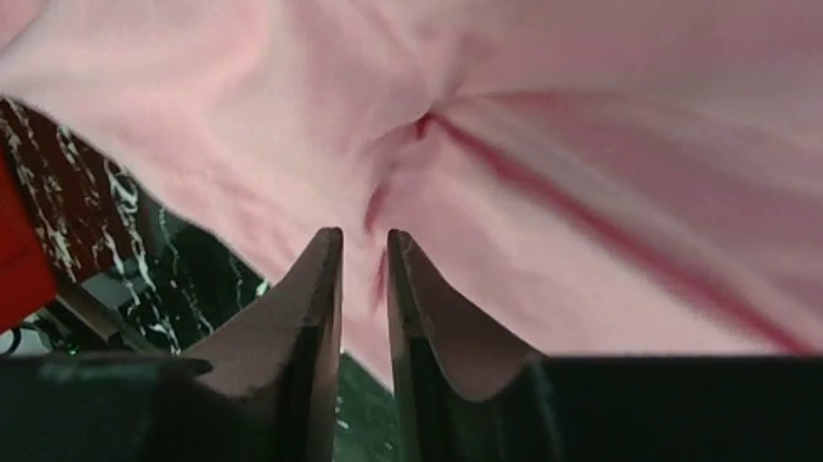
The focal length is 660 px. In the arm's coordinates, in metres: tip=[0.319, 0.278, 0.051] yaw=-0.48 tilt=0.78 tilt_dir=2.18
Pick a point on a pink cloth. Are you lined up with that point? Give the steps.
Pink cloth: at (540, 10)
Where the gripper would land if lowered vertically: (451, 182)
Error right in the image ≈ 0.018 m
Error up in the image ≈ 0.049 m
Image right, in the arm's axes = (cos(yaw), sin(yaw)) = (cos(-0.48), sin(-0.48)) = (0.887, -0.462)
Image up, in the arm's axes = (-sin(yaw), cos(yaw)) = (0.462, 0.887)
Move = error right * image right + error up * image up = 0.018 * (0.887, -0.462) + 0.049 * (0.462, 0.887) = (0.039, 0.035) m
Target = tip + move = (0.319, 0.278) + (0.039, 0.035) = (0.358, 0.313) m
Distance to move = sqrt(0.039^2 + 0.035^2) = 0.052 m
Lined up (within 0.02 m)? 0.052 >= 0.02, so no
